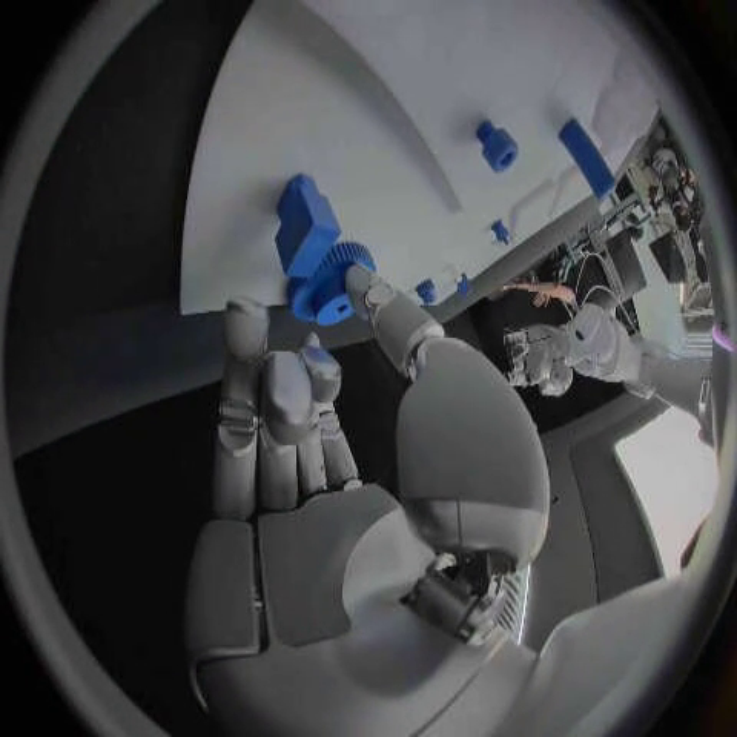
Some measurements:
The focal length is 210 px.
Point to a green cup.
This photo doesn't show any green cup.
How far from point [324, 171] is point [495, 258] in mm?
~324 mm
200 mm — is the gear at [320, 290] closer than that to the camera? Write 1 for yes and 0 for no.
1
